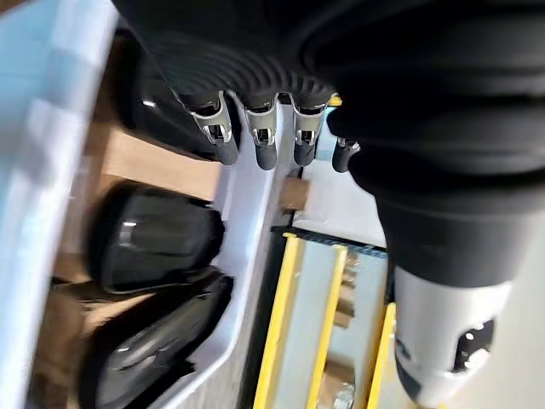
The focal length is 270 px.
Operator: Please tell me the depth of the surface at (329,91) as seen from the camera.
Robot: 0.103 metres
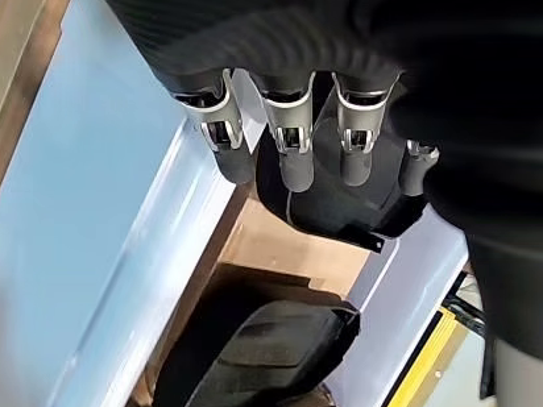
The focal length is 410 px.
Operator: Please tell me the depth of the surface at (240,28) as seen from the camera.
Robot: 0.083 metres
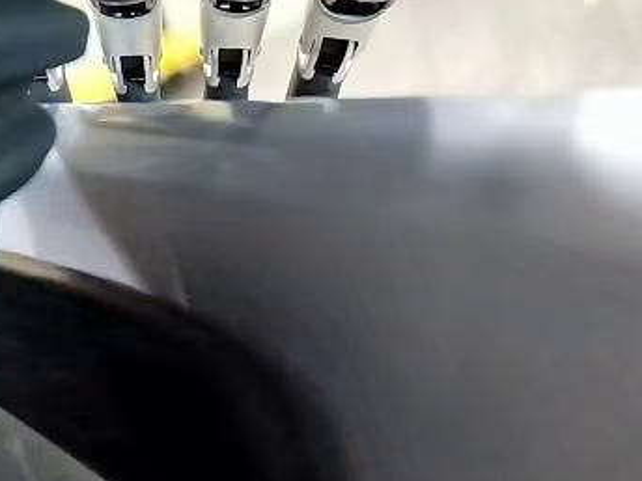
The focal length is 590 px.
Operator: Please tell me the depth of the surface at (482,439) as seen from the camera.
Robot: 0.143 metres
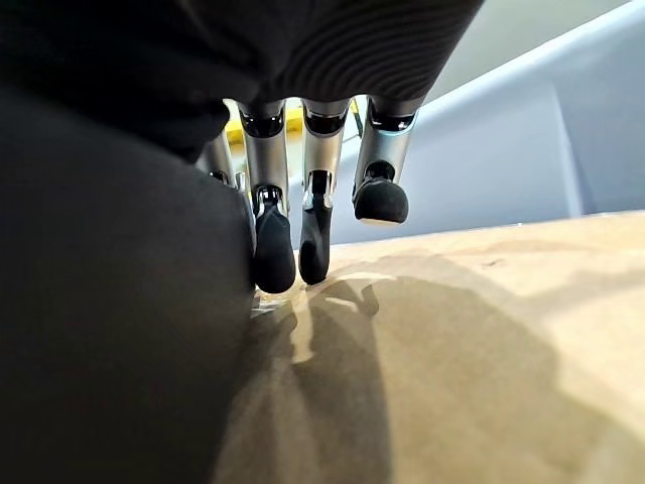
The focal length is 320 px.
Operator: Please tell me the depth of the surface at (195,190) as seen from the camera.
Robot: 0.079 metres
